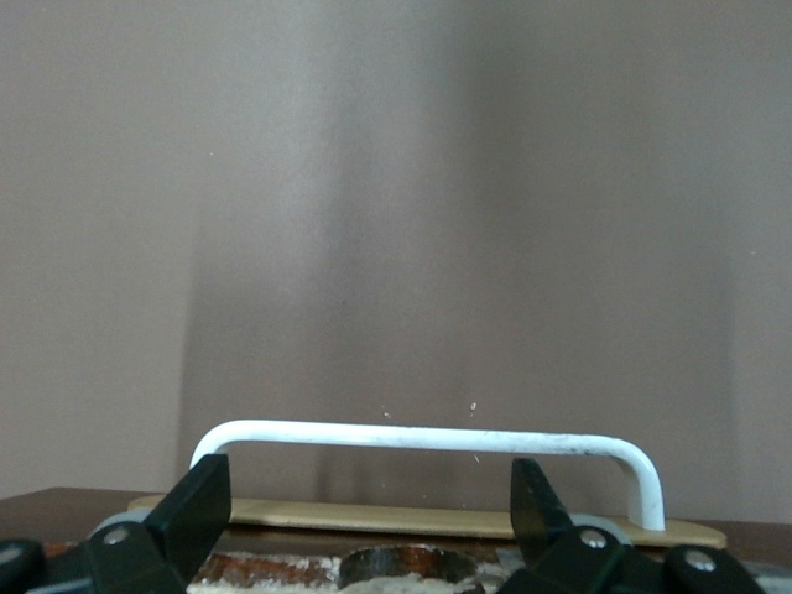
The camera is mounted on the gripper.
Straight-line distance, gripper fingertips to the white handle at 421,436 in m? Reply in plain English.
The distance separating the white handle at 421,436 from the fingertips is 0.042 m.
